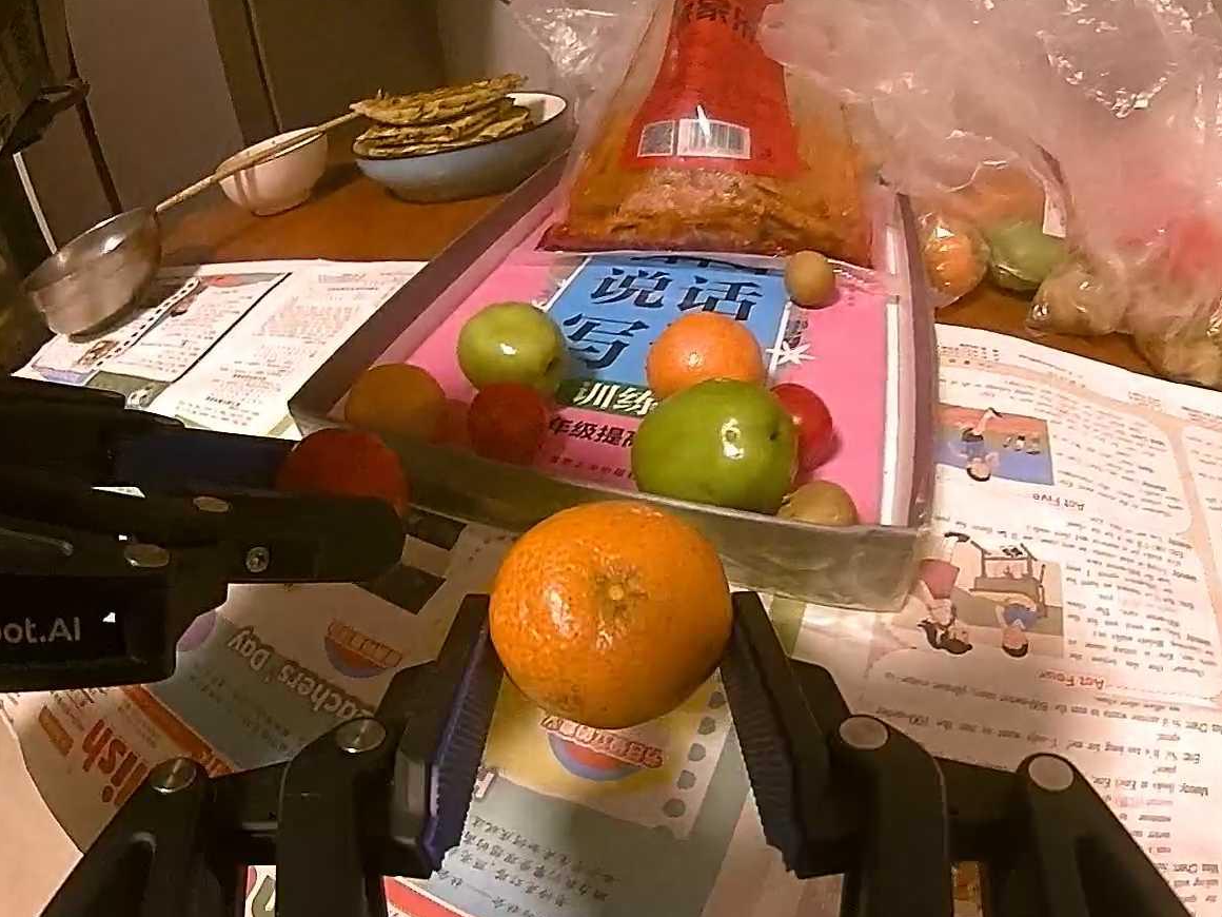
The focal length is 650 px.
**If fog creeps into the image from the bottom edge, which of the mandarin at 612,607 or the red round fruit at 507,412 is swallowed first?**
the mandarin

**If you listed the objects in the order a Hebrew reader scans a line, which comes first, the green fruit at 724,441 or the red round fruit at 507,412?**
the green fruit

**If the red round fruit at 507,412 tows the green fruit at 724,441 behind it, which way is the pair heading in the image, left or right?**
left

